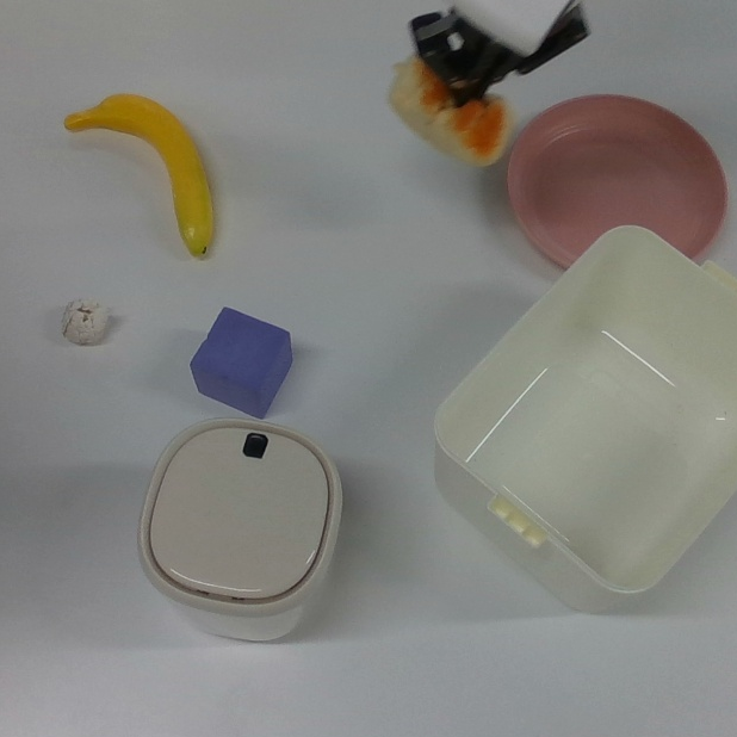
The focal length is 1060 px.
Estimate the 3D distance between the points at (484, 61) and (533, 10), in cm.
14.8
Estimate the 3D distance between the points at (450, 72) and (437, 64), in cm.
1.7
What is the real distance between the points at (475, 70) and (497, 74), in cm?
2.2
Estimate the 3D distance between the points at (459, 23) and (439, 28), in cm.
1.7
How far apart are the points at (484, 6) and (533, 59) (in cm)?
17.8
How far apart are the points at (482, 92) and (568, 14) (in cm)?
13.2
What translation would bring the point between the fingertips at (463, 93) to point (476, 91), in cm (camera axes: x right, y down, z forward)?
0.8, 0.2, -1.6
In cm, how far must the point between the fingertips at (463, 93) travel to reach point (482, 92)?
2.4
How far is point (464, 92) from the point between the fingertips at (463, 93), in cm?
2.6
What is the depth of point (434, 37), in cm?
72.4
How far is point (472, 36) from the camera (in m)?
0.720
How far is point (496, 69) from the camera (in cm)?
77.1
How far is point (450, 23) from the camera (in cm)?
71.3
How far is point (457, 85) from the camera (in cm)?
79.0
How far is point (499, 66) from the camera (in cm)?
76.7
